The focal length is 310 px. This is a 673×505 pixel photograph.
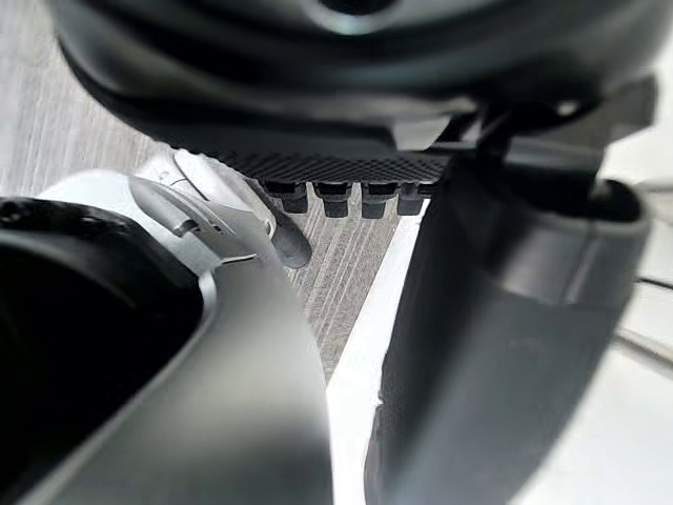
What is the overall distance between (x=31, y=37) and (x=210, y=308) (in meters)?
0.738

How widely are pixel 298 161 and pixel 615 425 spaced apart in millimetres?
187

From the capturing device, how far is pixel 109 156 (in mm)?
536

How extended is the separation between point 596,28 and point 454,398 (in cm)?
5.2

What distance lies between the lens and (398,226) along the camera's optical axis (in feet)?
1.988

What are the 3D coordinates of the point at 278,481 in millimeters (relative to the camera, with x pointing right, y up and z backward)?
(-15, -43, -63)

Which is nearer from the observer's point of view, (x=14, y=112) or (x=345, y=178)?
(x=345, y=178)

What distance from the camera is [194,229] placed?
0.155m

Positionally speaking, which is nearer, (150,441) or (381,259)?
(150,441)

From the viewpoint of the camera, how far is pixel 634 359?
0.153 m

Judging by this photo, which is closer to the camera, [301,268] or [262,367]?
[262,367]

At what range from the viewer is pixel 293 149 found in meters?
0.062

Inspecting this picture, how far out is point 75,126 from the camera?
0.522 meters

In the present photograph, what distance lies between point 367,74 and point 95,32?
1.53 inches

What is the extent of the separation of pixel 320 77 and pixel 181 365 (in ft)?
0.179

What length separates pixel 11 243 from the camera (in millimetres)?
111

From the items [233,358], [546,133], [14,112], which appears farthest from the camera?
[14,112]

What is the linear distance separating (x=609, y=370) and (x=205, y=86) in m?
0.210

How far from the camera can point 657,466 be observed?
0.126 meters

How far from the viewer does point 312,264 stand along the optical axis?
0.613 metres

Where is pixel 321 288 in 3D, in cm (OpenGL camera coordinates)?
(-5.8, -4.2, -62.8)

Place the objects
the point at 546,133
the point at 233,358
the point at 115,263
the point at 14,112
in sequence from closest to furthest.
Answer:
the point at 546,133 → the point at 233,358 → the point at 115,263 → the point at 14,112

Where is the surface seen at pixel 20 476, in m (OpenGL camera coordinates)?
(-0.101, -0.064, -0.092)
